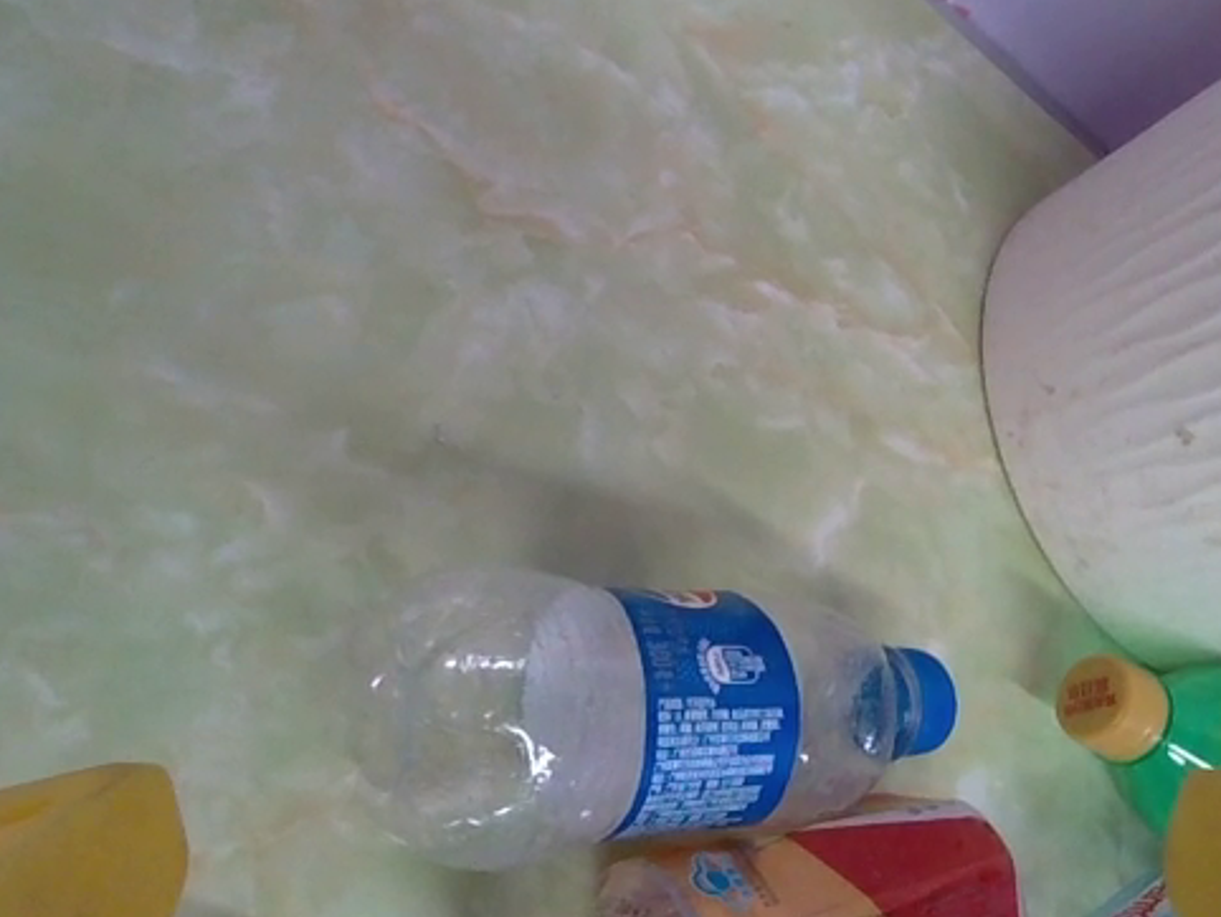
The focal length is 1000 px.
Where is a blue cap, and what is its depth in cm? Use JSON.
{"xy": [928, 700], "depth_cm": 26.7}
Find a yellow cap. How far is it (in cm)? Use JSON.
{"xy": [1113, 705], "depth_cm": 30.6}
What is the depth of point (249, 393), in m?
0.238
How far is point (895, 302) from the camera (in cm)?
36.6
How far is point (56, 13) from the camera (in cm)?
24.0
